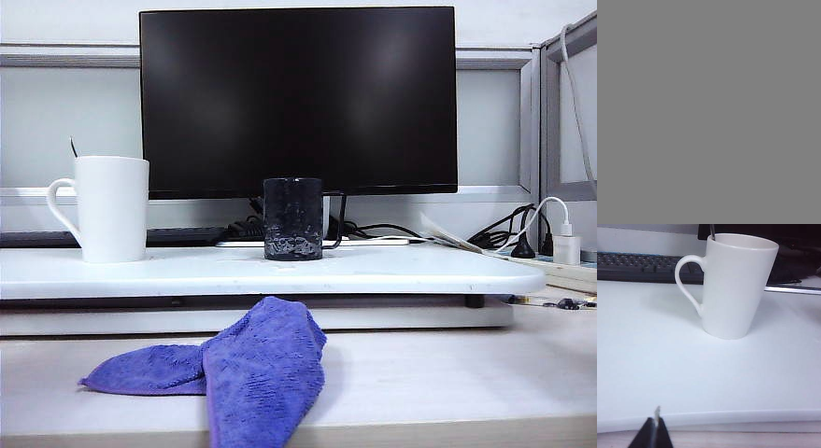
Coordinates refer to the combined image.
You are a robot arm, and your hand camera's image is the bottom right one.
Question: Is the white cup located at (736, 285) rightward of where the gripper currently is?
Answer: Yes

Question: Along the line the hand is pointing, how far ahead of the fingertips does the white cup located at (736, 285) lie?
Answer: 8.1 inches

